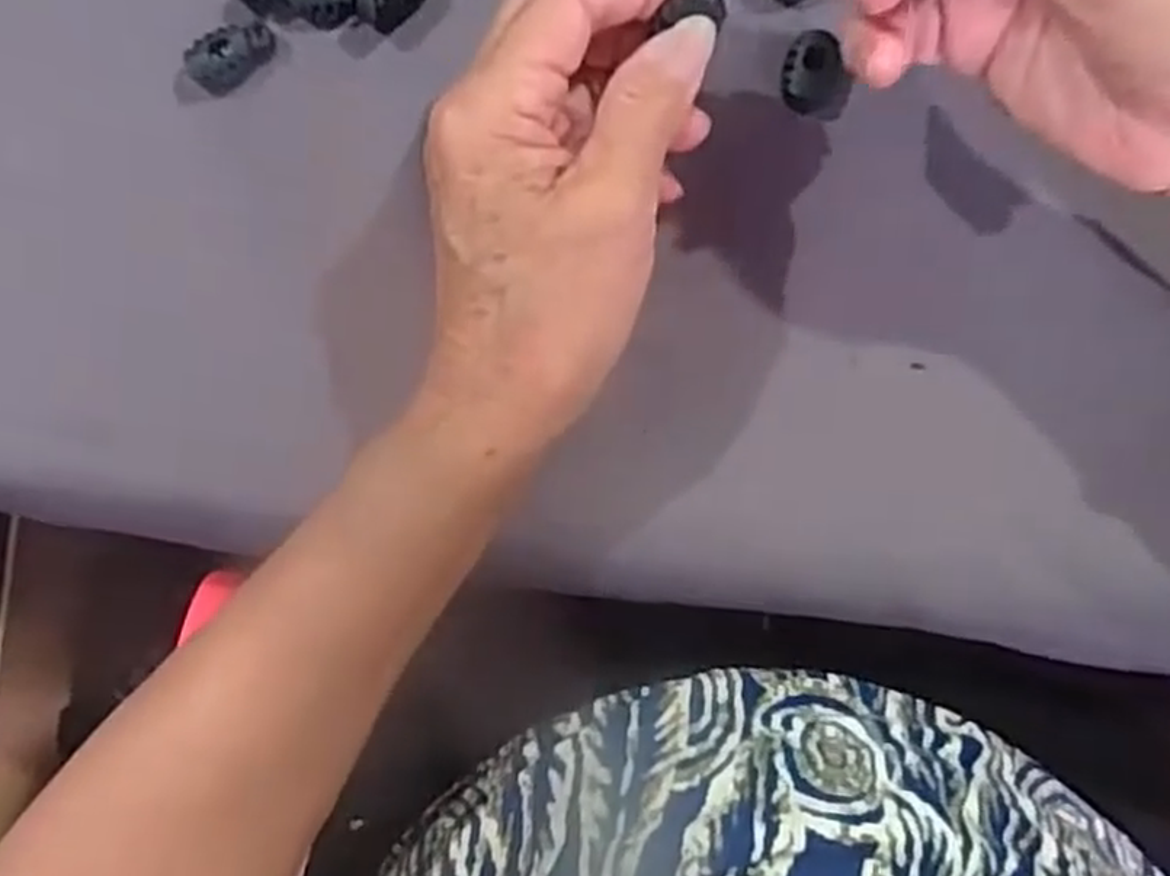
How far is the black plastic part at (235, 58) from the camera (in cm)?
32.7
